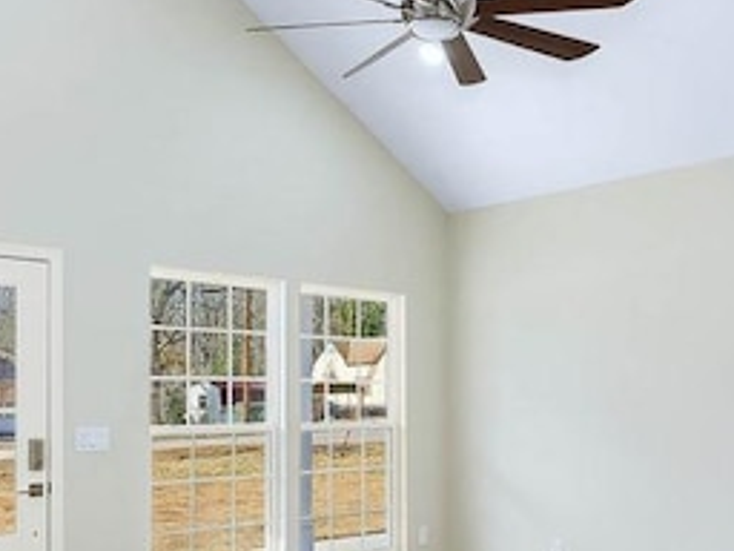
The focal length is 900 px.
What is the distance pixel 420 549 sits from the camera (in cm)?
623

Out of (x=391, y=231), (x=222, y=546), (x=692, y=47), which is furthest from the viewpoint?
(x=391, y=231)

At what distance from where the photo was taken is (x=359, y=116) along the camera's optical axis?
6.21m

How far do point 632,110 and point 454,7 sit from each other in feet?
6.47

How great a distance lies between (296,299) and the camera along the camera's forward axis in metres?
5.80

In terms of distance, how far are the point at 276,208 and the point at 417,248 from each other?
1.20 meters

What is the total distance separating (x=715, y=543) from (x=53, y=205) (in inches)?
158

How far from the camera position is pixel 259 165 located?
5.72 meters

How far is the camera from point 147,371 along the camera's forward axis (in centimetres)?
508

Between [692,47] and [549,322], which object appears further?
[549,322]

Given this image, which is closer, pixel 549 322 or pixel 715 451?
pixel 715 451

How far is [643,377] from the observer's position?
5332mm

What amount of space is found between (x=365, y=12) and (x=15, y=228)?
2.21 meters

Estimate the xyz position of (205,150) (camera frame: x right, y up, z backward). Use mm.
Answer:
(-916, 689, -5477)

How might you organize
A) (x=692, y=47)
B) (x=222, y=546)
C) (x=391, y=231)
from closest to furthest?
(x=692, y=47), (x=222, y=546), (x=391, y=231)

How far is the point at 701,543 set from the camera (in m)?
4.88

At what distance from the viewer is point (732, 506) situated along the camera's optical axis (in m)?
4.78

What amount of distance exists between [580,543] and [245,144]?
323cm

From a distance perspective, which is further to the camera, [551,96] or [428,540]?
[428,540]

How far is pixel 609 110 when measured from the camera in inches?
203

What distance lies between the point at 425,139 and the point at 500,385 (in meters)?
1.73

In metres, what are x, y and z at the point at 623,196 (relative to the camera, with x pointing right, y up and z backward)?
(1.60, 0.47, -5.60)

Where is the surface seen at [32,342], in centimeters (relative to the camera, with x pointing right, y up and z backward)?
(-168, -37, -474)
